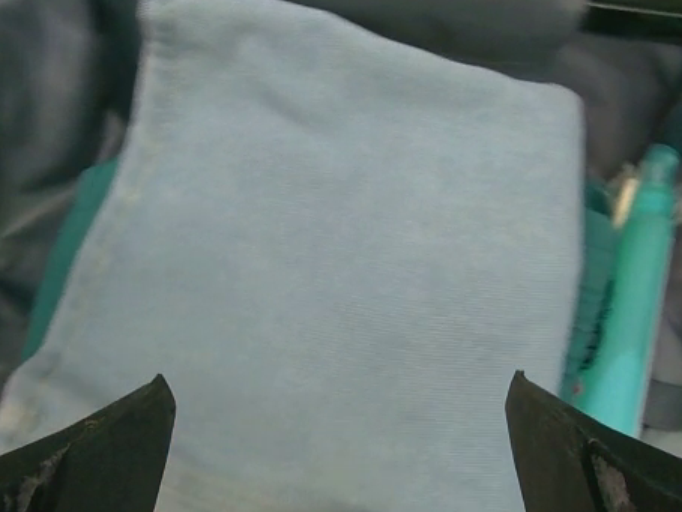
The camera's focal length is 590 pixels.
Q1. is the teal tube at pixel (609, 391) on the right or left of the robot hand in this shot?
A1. right

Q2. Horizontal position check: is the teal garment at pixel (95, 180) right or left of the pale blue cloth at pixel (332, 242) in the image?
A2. left

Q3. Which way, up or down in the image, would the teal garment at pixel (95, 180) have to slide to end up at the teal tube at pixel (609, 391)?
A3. down

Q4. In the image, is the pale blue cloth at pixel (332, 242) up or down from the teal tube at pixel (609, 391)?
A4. up

